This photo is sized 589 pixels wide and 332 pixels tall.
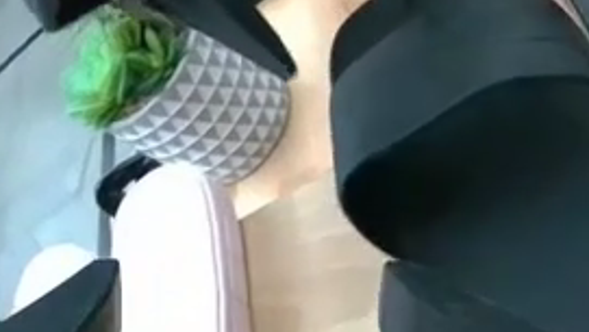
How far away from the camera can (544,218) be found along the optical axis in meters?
0.269

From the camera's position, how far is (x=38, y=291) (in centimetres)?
41.4

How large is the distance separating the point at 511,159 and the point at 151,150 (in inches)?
14.43

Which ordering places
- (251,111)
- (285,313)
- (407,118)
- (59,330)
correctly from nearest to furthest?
(59,330) → (407,118) → (285,313) → (251,111)

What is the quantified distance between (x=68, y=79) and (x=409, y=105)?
1.348 ft

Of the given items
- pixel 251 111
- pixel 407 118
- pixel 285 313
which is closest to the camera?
pixel 407 118

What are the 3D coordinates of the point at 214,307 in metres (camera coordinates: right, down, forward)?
(-0.038, 0.066, 0.328)

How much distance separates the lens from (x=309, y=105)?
60.5 centimetres

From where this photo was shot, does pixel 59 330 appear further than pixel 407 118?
No

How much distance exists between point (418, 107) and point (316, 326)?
112mm

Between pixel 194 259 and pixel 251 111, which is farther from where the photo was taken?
pixel 251 111

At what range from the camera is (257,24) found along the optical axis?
0.856 ft

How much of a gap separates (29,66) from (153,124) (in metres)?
2.868

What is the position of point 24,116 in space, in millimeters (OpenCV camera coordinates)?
(-1176, -218, 2940)

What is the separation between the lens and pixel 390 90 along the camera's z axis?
0.891 ft

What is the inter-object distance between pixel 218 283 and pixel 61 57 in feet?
9.325

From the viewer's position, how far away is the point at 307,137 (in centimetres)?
59.0

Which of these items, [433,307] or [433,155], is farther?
[433,155]

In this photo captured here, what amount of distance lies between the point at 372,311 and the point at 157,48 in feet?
1.050

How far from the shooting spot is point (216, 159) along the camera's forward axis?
590 mm

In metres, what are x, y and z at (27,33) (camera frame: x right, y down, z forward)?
(-1.310, -0.651, 3.301)

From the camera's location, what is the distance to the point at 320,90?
0.603m

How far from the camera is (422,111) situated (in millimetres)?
253
